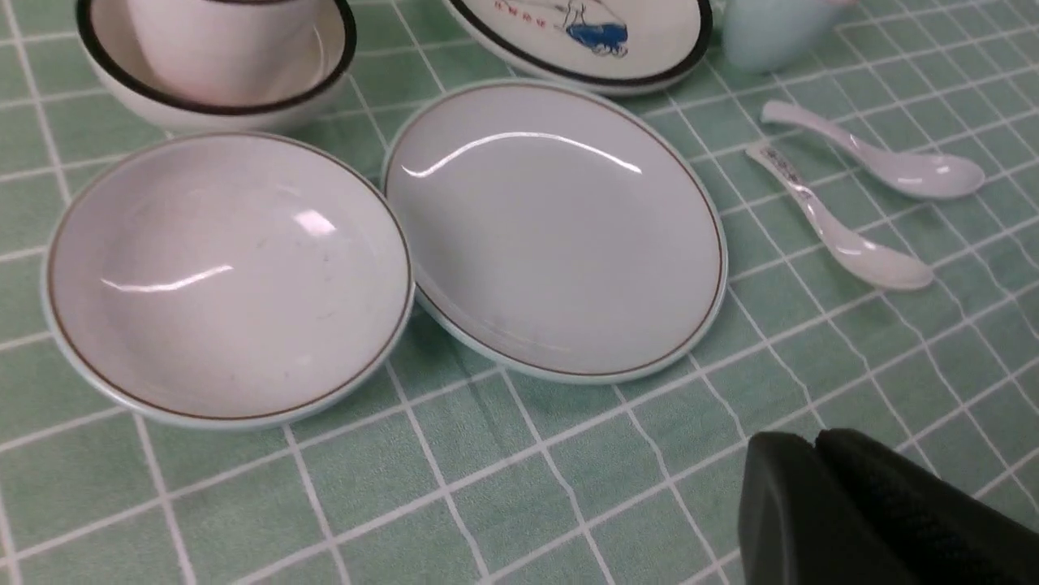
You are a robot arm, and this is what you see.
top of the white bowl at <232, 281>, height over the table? 42 millimeters
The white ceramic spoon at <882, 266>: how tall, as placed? 23 millimeters
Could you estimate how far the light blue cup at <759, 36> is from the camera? 472 millimeters
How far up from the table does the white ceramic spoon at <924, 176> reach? 30 millimeters
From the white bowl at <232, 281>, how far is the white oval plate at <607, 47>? 279 millimeters
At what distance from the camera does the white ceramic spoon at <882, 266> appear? 425 millimeters
